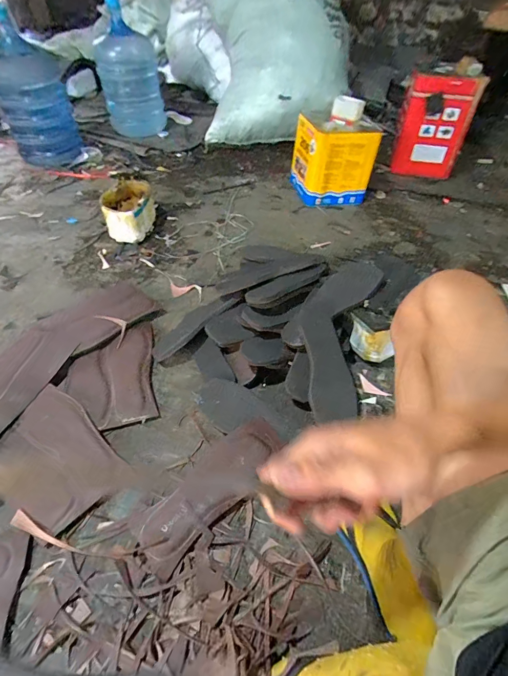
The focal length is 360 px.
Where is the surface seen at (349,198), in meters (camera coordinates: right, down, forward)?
(0.358, -0.523, 1.364)

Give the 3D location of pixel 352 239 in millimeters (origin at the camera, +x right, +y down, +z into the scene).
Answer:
(337, -338, 1243)

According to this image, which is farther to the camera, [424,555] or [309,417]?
[309,417]

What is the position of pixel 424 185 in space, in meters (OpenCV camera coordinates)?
(0.683, -0.610, 1.457)

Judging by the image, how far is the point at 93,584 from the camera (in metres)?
0.548

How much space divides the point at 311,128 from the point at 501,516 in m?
1.209

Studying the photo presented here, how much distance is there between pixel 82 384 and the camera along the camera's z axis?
0.776 m

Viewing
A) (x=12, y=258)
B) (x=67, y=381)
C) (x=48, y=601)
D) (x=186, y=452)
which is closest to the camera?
(x=48, y=601)

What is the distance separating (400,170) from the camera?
1.511 metres

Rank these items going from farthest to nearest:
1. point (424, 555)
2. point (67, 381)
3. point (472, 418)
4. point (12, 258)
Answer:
point (12, 258), point (67, 381), point (424, 555), point (472, 418)

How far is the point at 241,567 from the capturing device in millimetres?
565

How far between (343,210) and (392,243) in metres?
0.230

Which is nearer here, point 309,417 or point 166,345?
point 309,417

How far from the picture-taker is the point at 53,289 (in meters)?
1.007

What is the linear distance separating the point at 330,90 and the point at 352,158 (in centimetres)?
40.1

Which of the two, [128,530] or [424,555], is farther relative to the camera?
[128,530]

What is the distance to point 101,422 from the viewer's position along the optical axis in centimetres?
72.0

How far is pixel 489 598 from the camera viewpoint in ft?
1.185

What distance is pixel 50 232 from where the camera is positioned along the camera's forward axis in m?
1.212

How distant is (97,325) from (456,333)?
29.79 inches

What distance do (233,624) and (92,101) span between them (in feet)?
8.221

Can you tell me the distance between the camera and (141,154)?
5.353ft

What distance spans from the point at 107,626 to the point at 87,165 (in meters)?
1.593
